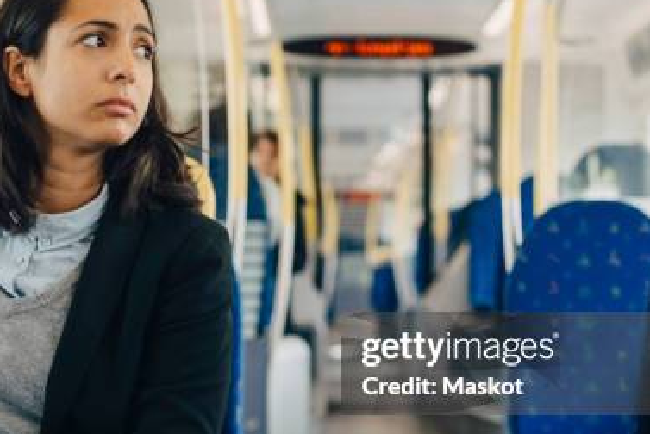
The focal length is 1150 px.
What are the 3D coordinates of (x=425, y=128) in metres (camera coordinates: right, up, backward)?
(0.80, 0.71, -9.34)

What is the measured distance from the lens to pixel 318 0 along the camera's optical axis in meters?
8.17

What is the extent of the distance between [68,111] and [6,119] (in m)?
0.11

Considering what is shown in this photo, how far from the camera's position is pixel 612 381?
2592 millimetres

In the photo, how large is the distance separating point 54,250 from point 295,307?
18.3 feet

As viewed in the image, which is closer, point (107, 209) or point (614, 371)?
point (107, 209)

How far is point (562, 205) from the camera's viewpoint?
269 centimetres

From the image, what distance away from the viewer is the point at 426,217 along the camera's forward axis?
9196 mm

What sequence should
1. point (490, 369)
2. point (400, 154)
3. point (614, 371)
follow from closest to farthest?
point (490, 369), point (614, 371), point (400, 154)

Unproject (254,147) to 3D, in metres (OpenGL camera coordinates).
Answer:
(-0.38, 0.37, -6.13)

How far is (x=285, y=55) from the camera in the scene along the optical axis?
952 cm

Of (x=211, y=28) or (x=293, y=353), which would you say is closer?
(x=293, y=353)

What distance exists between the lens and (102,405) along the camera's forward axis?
1304 mm

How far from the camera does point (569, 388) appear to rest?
103 inches

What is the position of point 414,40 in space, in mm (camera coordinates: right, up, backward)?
(691, 1369, -9028)

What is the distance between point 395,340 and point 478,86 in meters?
9.87

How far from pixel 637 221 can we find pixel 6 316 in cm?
175

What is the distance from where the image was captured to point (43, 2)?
1.39 m

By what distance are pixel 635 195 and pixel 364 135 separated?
15166 mm

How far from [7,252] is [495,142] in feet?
30.6

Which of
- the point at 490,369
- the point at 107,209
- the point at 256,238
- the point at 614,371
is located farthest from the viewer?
the point at 256,238

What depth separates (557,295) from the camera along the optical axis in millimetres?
2648

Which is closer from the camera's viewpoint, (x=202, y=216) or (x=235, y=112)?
(x=202, y=216)
